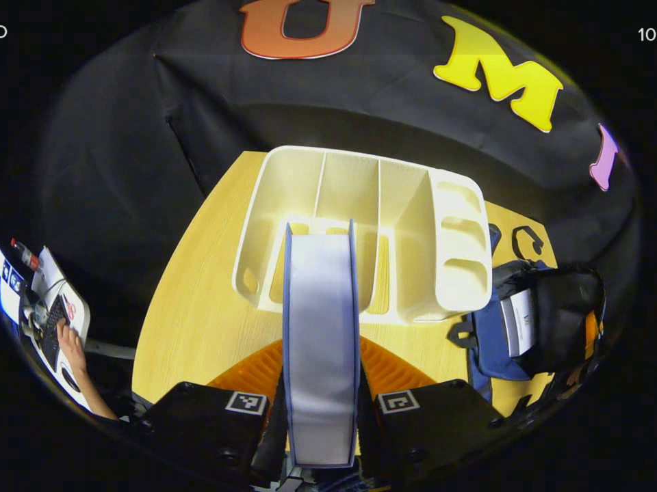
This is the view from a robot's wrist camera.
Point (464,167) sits 432 mm from the camera.
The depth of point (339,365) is 101 mm.
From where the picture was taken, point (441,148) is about 403 mm away.
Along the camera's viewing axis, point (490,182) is 452 mm out.
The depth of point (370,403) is 69 mm.
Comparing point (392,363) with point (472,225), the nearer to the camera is point (392,363).
